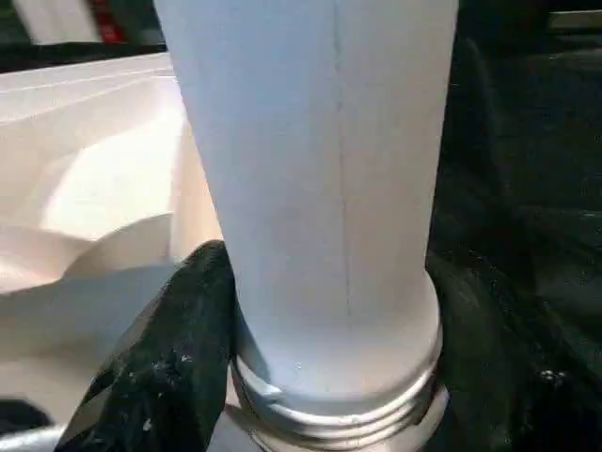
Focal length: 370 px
The estimated depth of point (x=351, y=391) from the camera is 2.9 inches.
